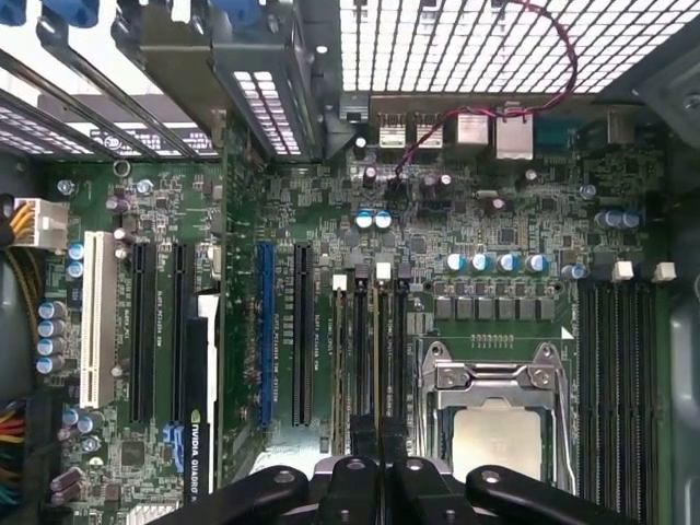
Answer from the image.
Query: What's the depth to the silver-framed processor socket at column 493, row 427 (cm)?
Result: 21.1 centimeters
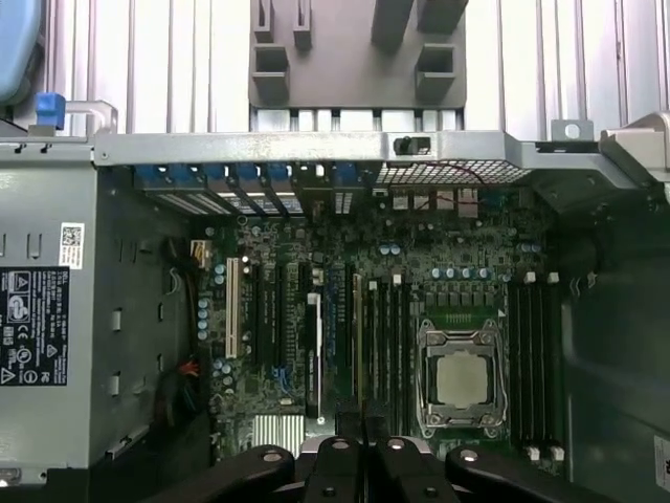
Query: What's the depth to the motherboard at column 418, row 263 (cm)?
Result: 36.9 centimeters
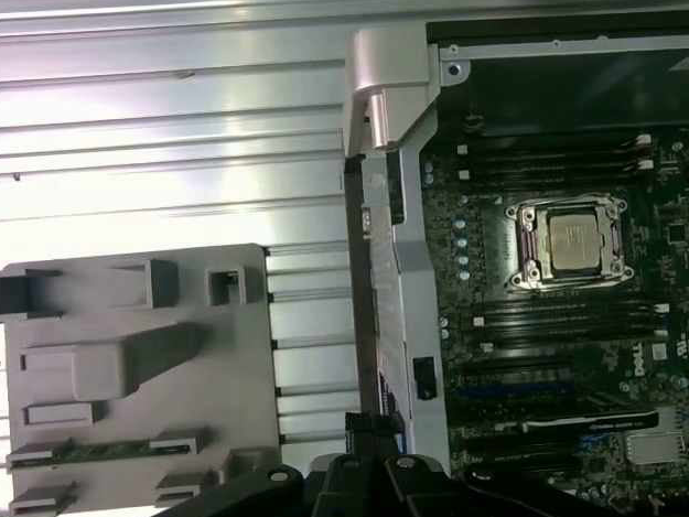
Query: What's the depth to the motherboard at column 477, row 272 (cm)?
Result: 35.4 centimeters
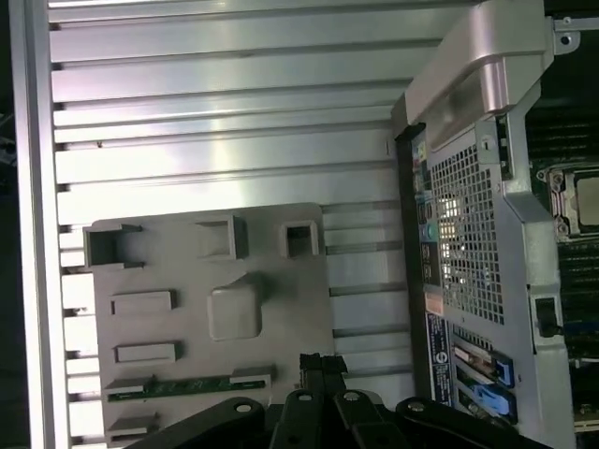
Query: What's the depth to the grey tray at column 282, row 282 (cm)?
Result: 34.7 centimeters
